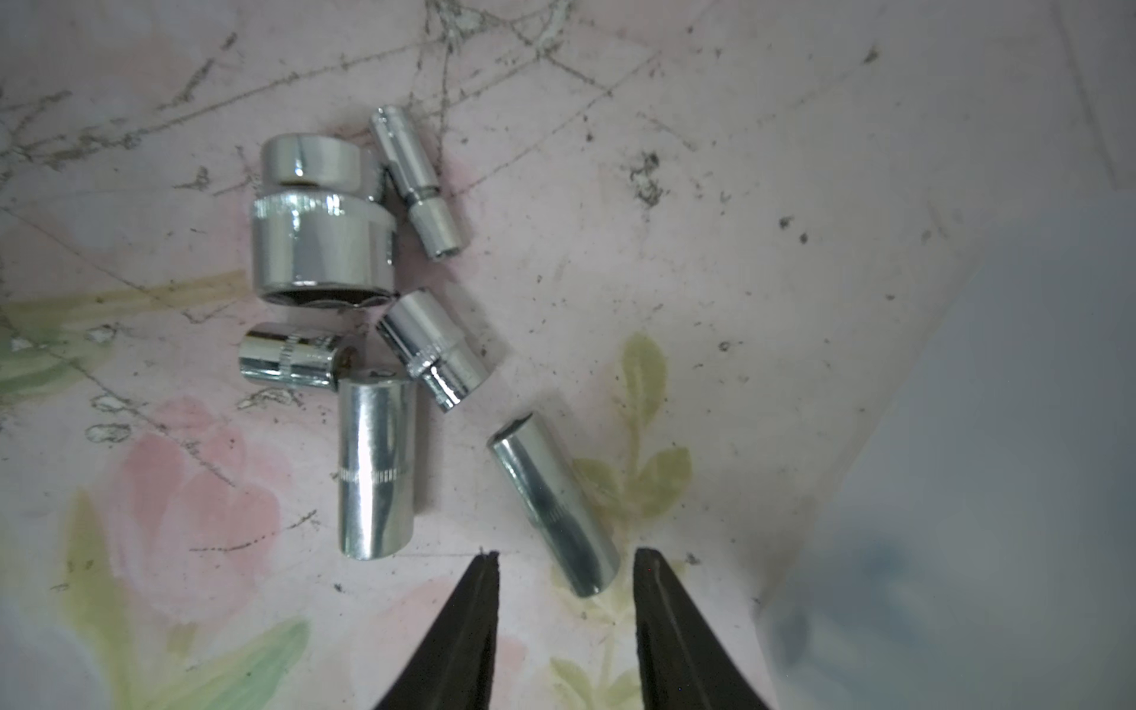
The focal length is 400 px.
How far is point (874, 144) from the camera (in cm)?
10.4
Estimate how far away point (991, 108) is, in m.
0.101
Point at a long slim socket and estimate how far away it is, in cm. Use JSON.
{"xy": [552, 504], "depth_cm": 10.6}
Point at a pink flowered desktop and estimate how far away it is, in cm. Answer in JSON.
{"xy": [707, 215], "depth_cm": 10.9}
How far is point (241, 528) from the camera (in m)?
0.129
